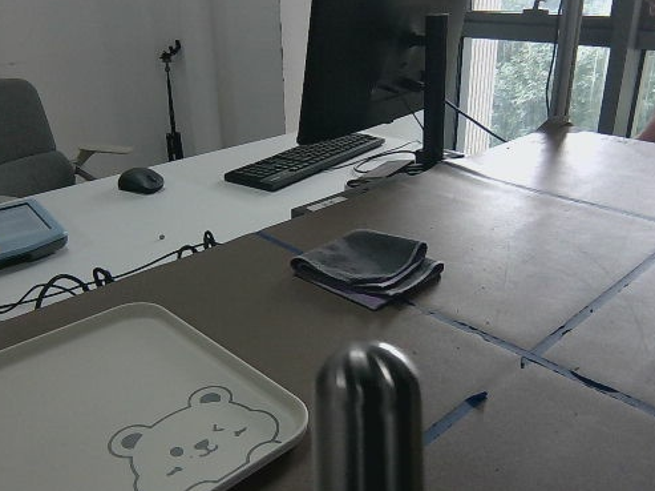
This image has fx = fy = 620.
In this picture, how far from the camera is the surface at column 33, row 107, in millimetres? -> 1965 millimetres or so.
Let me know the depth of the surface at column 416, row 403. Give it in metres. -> Roughly 0.12 metres.
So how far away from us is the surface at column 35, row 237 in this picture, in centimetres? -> I'd estimate 99 centimetres.
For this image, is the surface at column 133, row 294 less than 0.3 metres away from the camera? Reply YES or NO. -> NO
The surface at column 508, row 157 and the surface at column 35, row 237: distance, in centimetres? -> About 82 centimetres, straight-line.
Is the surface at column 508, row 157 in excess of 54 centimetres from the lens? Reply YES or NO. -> YES
